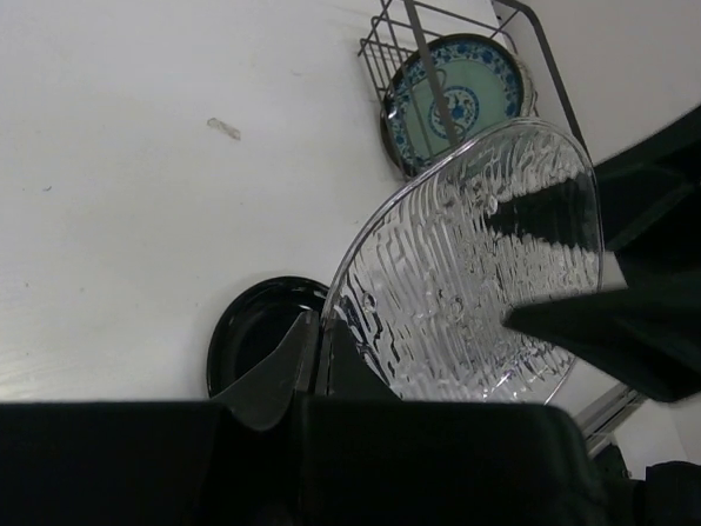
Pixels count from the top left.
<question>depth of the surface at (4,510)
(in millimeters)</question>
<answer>29 mm from the camera.</answer>
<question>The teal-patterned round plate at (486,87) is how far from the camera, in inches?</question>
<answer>18.1 in, roughly.</answer>
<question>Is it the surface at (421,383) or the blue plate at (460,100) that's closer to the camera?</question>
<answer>It's the surface at (421,383).</answer>
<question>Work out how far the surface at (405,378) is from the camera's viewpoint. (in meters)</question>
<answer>Somewhere near 0.170 m.</answer>
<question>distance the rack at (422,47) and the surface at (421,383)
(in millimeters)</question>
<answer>~345 mm</answer>
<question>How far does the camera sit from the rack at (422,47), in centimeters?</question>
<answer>Roughly 42.0 cm.</answer>
